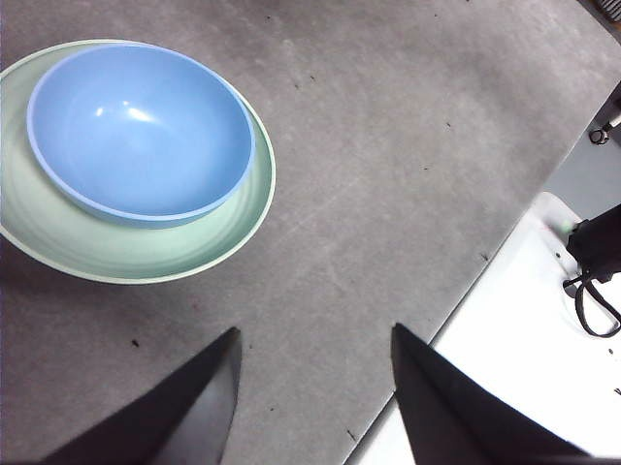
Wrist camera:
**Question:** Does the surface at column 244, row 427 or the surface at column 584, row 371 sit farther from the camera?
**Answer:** surface at column 584, row 371

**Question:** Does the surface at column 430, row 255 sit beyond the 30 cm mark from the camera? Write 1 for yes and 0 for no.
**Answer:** 1

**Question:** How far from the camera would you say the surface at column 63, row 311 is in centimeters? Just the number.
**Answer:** 27.6

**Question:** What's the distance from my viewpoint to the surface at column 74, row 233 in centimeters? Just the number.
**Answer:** 29.1

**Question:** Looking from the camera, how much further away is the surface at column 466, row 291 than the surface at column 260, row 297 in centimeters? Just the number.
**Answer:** 7.7

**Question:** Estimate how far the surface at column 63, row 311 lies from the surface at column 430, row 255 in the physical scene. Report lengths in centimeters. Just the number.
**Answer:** 29.6

